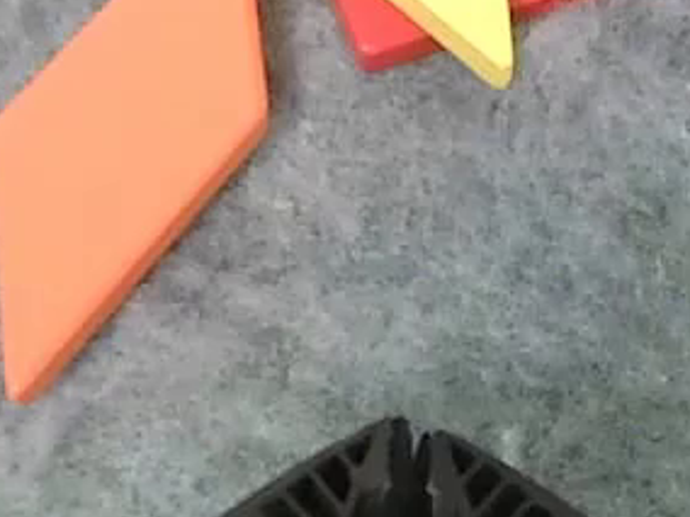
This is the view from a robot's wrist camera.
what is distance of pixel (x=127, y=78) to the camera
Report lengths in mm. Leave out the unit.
151
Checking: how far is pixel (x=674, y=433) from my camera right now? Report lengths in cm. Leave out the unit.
15
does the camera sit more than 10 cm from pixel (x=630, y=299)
yes
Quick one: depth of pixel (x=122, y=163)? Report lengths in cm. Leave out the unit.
15
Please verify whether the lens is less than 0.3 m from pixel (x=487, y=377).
yes
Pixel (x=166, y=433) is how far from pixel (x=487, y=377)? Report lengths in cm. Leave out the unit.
4
